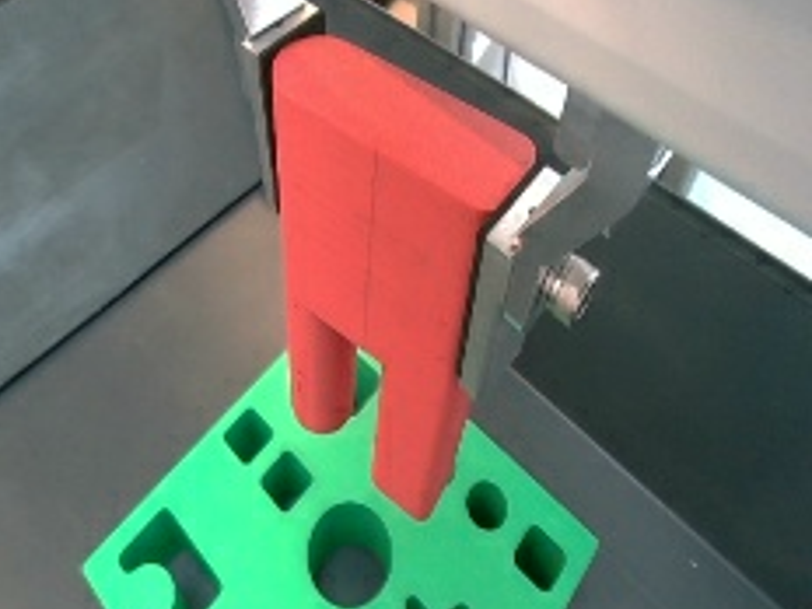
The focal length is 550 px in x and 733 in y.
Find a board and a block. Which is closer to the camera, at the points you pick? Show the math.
Board: pixel (250, 579), depth: about 33.6 cm
Block: pixel (372, 194), depth: about 11.9 cm
Depths: 11.9 < 33.6
Closer: block
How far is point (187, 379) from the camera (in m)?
0.467
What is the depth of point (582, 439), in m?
0.437
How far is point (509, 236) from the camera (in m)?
0.102
